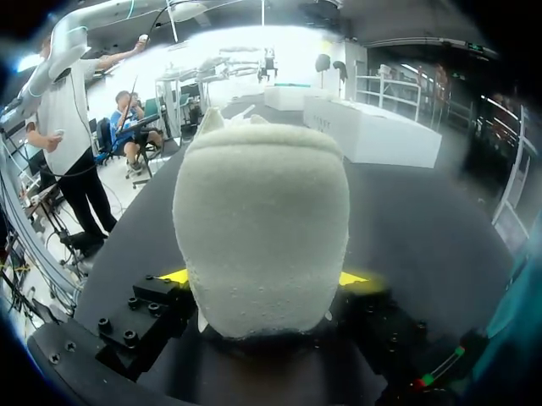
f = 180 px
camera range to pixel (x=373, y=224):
17.6 cm
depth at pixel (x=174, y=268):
13.9 cm
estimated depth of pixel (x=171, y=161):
34.4 cm
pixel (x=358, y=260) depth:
14.1 cm
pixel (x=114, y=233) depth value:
17.3 cm
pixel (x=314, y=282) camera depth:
6.3 cm
